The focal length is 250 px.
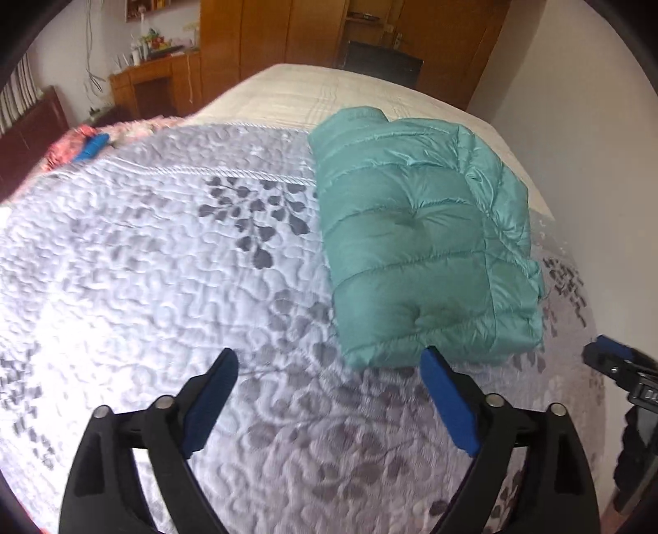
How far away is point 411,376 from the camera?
225mm

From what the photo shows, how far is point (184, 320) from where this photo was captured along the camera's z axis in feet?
0.712

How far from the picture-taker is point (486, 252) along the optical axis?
0.183 metres

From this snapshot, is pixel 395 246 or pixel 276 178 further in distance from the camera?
pixel 276 178

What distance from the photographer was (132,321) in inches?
8.04

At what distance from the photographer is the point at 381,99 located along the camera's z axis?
61.1cm

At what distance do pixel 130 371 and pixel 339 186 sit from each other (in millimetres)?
282

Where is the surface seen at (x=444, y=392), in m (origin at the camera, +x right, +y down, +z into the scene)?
(0.046, 0.045, 0.085)

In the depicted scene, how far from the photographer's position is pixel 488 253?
182 mm

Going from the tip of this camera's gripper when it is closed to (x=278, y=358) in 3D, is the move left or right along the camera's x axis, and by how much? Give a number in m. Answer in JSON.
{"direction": "left", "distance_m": 0.043}

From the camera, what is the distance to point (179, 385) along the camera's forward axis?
0.186 meters

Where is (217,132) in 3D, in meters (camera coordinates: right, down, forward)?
(-0.201, -0.271, 0.375)

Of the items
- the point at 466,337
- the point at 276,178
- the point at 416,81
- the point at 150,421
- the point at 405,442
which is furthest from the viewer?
the point at 416,81

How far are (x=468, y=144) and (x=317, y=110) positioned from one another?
1.273ft

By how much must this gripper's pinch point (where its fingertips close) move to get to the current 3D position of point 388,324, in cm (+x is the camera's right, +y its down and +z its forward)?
(4.3, -0.4, 4.0)

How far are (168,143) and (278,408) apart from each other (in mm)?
448

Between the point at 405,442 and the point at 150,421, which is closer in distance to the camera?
the point at 150,421

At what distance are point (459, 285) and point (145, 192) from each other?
413mm

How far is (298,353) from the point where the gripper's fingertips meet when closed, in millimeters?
100

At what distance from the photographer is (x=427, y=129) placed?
0.242 meters

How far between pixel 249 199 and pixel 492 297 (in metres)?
0.295

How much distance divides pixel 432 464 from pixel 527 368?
0.613 ft

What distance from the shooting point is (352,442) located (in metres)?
0.187

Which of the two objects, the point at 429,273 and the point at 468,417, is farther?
the point at 429,273

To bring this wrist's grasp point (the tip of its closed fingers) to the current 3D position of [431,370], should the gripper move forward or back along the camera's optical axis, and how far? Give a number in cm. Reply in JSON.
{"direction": "back", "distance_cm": 3.0}

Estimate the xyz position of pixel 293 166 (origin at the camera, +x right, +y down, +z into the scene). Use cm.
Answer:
(-5.1, -17.0, 35.1)

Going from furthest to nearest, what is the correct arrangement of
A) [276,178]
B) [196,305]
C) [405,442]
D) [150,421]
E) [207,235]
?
[276,178], [207,235], [196,305], [405,442], [150,421]
